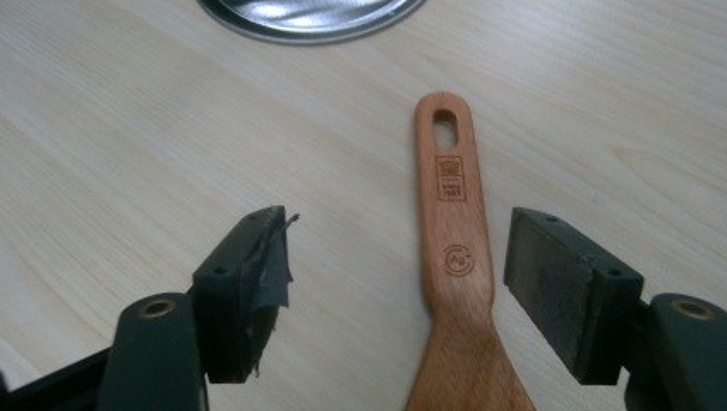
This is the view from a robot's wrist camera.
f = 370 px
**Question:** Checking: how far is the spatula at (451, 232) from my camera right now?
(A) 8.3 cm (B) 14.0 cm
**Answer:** B

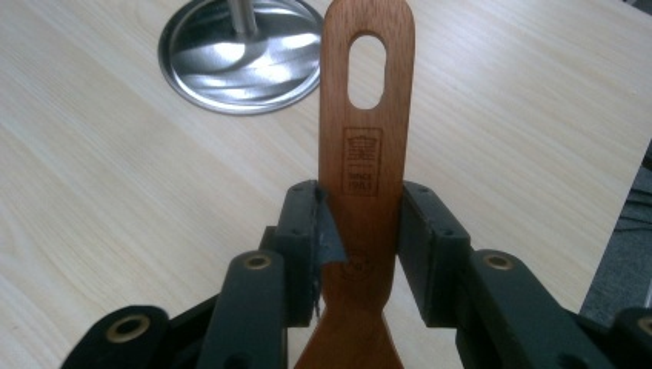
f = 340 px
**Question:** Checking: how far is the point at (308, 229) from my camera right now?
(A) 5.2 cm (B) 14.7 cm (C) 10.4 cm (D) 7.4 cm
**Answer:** D

